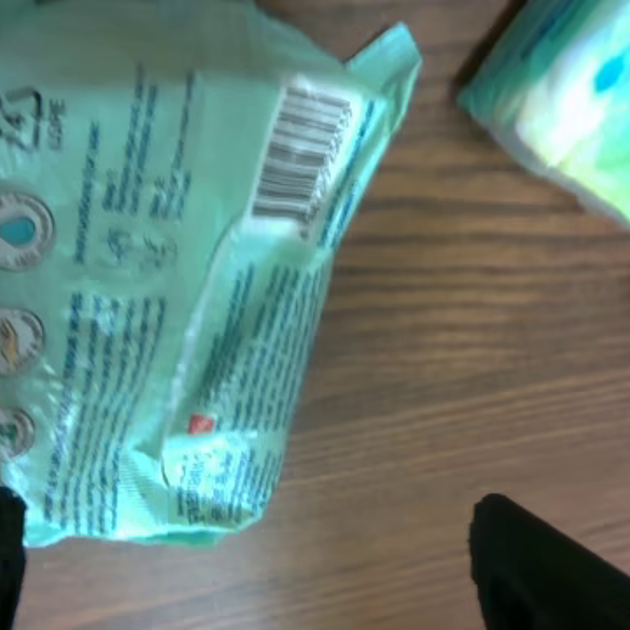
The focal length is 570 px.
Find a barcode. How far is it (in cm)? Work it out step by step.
Position in the image: (315, 112)
Edge pixels: (281, 215), (322, 91)
Apparent size = √((322 − 281)² + (215 − 91)²) = 131 px
Physical size ≈ 2.2 cm
Distance = focal length × physical size ÷ apparent size = 570 × 2.2 ÷ 131 = 9.6 cm
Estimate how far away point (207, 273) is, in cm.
10.1
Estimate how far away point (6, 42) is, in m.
0.083
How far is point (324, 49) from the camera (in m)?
0.112
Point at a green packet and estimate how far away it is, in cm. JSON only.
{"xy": [184, 137], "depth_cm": 9.0}
